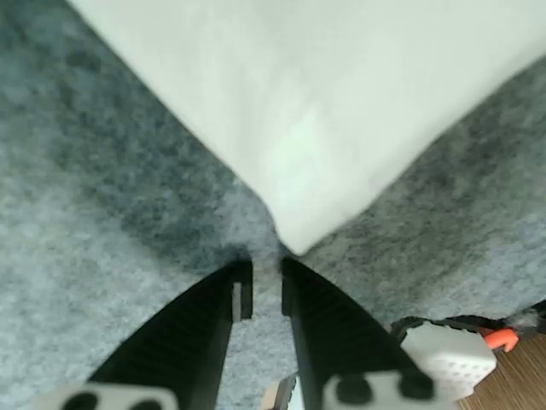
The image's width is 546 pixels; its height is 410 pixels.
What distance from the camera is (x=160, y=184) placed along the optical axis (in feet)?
0.316

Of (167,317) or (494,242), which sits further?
(494,242)

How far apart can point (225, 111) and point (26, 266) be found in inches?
2.72

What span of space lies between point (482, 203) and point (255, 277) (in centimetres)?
8.0

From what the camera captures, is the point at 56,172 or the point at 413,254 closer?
the point at 56,172

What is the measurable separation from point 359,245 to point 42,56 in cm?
10.5

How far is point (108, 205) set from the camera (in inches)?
3.82

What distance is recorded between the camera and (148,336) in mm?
93

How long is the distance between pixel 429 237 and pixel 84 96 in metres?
0.117

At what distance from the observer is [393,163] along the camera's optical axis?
0.105 m

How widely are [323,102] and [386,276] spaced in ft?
0.293

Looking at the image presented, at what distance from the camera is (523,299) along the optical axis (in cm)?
19.8

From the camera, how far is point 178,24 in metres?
0.072

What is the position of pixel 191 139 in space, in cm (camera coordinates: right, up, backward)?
(-1.7, 1.5, -8.9)

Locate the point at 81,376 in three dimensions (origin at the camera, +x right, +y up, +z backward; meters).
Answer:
(-0.072, -0.068, -0.154)

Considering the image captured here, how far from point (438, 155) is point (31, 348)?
0.469ft

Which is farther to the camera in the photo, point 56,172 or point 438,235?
point 438,235

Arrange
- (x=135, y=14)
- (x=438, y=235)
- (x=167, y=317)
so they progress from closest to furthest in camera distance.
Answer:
(x=135, y=14) → (x=167, y=317) → (x=438, y=235)

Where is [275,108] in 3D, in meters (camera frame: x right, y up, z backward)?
(0.003, 0.021, -0.088)

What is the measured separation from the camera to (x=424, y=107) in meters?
0.094

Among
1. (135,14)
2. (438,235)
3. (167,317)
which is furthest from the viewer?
(438,235)

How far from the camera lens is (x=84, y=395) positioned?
7.2cm

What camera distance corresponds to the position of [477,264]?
161 millimetres
